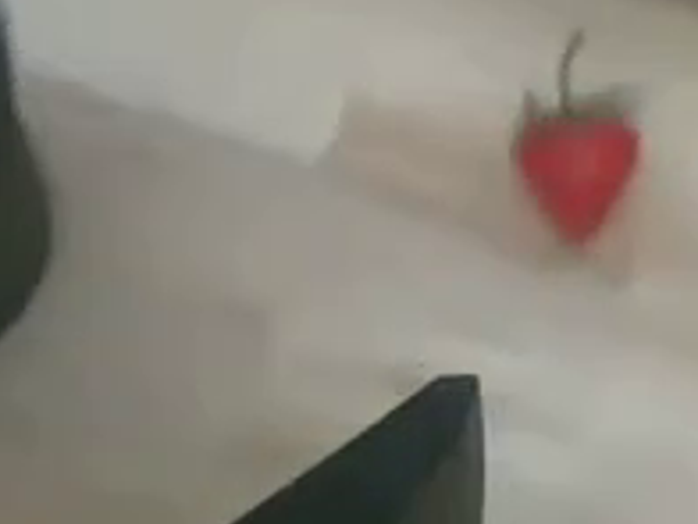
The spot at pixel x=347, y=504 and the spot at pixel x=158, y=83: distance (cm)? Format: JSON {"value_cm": 27.8}
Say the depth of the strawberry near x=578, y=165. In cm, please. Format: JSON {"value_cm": 29.9}
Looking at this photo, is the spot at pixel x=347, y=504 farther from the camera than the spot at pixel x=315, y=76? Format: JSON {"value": false}
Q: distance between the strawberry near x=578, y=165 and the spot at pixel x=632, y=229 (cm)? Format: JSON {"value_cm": 2.7}
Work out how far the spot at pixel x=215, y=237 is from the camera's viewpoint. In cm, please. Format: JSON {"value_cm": 32.5}
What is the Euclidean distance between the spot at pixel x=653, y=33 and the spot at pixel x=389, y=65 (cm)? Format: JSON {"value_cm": 7.8}
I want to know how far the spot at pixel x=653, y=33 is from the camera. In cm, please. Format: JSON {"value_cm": 33.2}
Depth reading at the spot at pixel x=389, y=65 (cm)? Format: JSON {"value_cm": 33.8}
